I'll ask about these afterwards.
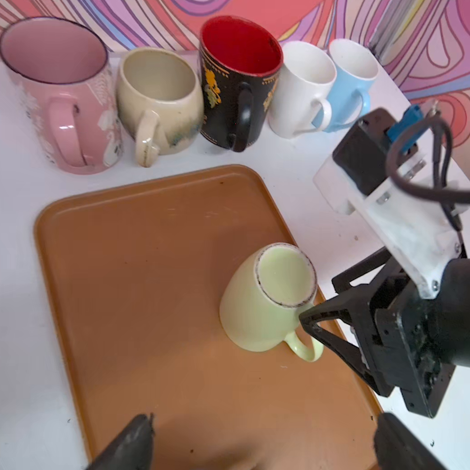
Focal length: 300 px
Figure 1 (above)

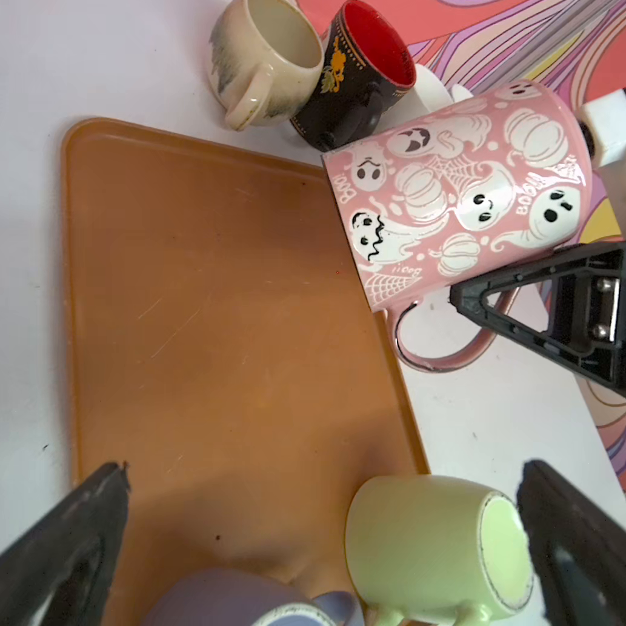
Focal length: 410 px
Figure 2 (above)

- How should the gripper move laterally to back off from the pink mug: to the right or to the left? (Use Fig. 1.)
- Right
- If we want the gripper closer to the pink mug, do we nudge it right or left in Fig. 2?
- Right
